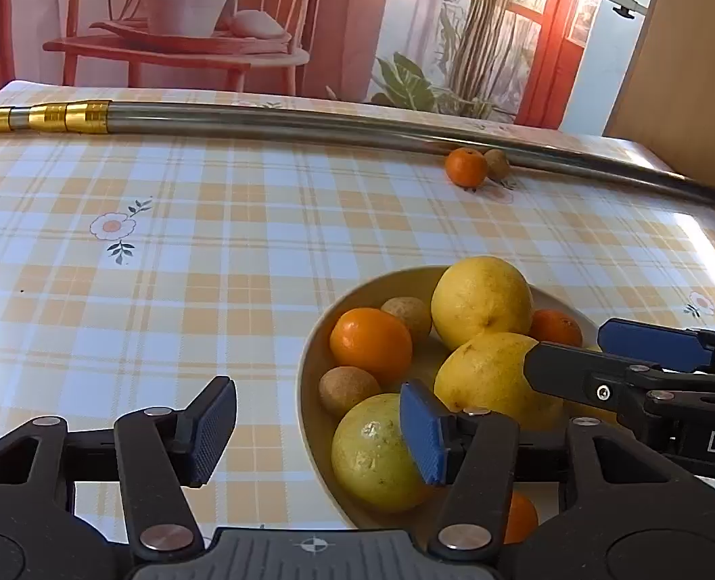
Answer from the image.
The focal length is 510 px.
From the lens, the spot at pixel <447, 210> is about 40.3 cm away.
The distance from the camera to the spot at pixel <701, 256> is 44.7 cm.
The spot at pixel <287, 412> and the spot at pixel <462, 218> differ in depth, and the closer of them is the spot at pixel <287, 412>.
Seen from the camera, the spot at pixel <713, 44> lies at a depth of 56.9 cm.
